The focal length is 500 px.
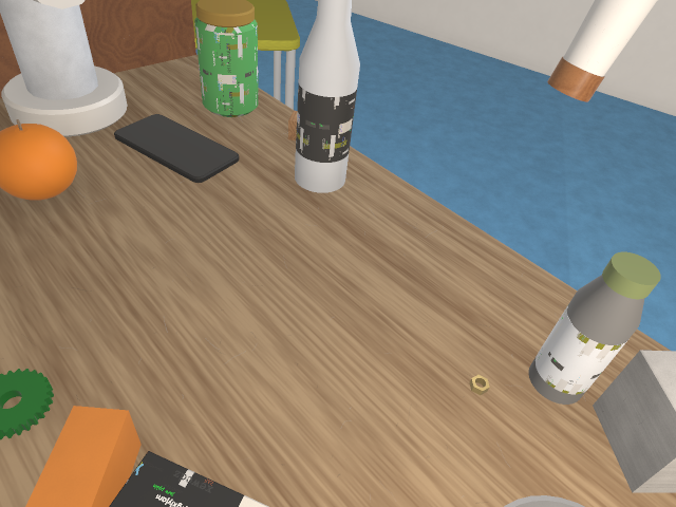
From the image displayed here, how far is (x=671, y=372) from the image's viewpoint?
0.327 metres

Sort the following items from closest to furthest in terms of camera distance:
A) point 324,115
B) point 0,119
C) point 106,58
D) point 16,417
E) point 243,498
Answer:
point 243,498 → point 16,417 → point 324,115 → point 0,119 → point 106,58

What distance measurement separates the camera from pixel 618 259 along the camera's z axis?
320 mm

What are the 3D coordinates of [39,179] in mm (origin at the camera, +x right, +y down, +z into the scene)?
(-281, -70, 467)

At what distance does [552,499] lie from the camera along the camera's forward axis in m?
0.304

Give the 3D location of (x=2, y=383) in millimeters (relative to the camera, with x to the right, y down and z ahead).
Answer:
(-235, 91, 346)

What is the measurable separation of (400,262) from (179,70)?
0.495 meters

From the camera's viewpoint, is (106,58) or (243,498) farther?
(106,58)

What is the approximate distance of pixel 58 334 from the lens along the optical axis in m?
0.390

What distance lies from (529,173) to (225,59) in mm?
1588

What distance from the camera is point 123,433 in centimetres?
29.8

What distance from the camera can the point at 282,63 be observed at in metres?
2.452

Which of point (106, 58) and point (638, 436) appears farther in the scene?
point (106, 58)

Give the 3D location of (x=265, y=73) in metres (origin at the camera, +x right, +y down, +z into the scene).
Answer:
(-0.344, -0.856, 2.354)

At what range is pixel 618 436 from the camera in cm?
35.7

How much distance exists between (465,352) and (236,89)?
0.436m

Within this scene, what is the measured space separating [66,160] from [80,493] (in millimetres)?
334

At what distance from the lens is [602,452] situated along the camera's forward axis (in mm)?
361

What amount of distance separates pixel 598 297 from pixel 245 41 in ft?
1.601

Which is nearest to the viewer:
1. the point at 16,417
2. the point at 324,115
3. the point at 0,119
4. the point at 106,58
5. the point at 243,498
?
the point at 243,498

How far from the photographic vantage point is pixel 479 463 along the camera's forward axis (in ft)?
1.136

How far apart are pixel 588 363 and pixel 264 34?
140.4 cm

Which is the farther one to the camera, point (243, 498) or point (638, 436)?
point (638, 436)
